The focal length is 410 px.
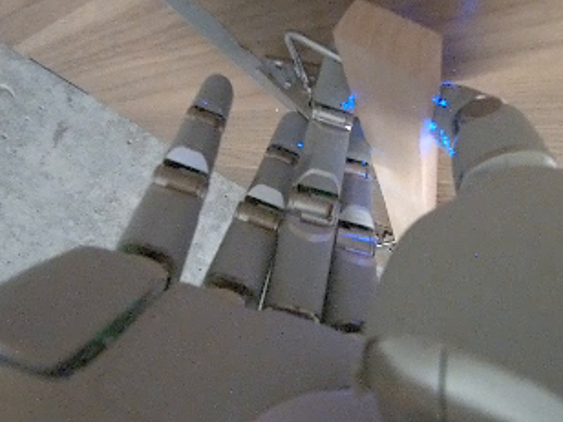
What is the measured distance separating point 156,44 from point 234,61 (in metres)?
0.048

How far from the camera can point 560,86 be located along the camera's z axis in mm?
130

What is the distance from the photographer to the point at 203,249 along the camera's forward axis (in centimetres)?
46.5

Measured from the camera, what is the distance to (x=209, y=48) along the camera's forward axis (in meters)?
0.207

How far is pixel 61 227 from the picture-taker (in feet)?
1.212

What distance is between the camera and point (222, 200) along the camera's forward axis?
0.472 m

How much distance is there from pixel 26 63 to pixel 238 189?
0.724ft

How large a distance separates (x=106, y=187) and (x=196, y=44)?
0.220 m

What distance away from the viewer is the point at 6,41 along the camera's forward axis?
0.317 meters

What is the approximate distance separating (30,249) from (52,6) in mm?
195

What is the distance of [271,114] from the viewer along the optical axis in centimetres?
25.3

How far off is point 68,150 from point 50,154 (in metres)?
0.014

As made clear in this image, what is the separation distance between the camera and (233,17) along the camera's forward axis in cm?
17.5

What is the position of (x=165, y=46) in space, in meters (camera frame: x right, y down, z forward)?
(-0.059, -0.080, 0.224)

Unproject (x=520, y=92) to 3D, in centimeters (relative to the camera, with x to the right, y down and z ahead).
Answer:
(8.8, -4.1, 14.1)

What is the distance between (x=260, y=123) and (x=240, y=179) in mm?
186

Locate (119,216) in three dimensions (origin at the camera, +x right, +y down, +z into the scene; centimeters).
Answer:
(-14.7, 0.5, 39.8)

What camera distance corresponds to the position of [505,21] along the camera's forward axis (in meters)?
0.116
